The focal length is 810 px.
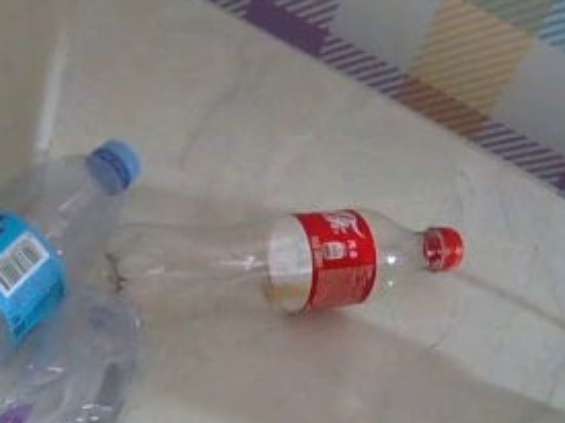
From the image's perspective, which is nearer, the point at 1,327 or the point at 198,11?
the point at 1,327

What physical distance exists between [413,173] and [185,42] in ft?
0.744

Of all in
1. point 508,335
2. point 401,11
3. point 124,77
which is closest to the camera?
point 508,335

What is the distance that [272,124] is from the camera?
663 mm

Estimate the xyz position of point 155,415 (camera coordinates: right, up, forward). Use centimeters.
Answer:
(-7.1, -11.4, 44.1)

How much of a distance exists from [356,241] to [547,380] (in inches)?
6.75

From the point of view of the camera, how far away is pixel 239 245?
0.483 metres

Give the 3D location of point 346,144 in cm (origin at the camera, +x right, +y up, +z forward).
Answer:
(5.1, 5.3, 67.0)

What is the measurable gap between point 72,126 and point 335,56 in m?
0.326

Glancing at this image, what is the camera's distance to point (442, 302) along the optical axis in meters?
0.572

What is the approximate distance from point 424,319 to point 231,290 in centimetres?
14.6

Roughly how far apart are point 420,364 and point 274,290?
0.373 ft

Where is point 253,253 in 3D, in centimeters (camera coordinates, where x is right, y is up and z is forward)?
(-1.8, -2.6, 48.3)

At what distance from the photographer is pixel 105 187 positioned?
51.7 centimetres

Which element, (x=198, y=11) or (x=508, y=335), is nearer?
(x=508, y=335)

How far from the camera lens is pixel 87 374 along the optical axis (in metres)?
0.393

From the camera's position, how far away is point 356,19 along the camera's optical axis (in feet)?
2.619

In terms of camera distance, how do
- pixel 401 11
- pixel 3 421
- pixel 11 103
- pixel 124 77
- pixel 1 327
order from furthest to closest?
1. pixel 401 11
2. pixel 124 77
3. pixel 11 103
4. pixel 1 327
5. pixel 3 421

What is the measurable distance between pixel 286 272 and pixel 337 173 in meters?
0.177

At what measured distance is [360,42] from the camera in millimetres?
807

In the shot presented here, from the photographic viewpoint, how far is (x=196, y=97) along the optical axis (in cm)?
66.0

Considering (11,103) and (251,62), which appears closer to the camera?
(11,103)

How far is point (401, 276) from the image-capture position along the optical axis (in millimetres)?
552
